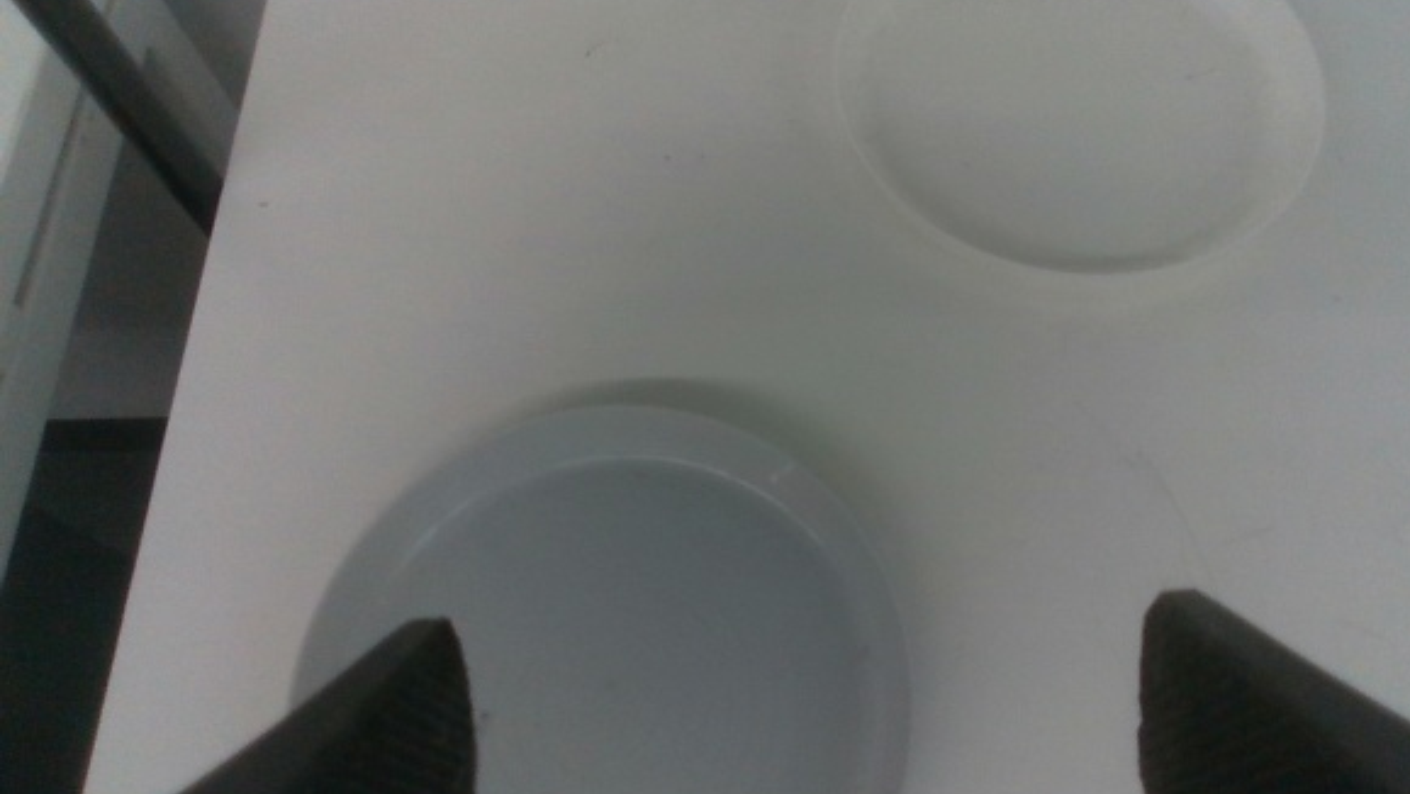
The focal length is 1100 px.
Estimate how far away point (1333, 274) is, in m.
0.409
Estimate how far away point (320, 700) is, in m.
0.096
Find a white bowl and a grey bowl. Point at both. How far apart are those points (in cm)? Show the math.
White bowl: pixel (1087, 110), depth ≈ 44.5 cm
Grey bowl: pixel (619, 622), depth ≈ 35.4 cm
Offset in the image plane ≈ 25.7 cm
Depth offset = 44.5 - 35.4 = 9.1 cm
Distance = sqrt(offset in the image plane^2 + depth offset^2) = sqrt(25.7^2 + 9.1^2) = 27.3 cm
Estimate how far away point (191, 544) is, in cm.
37.1
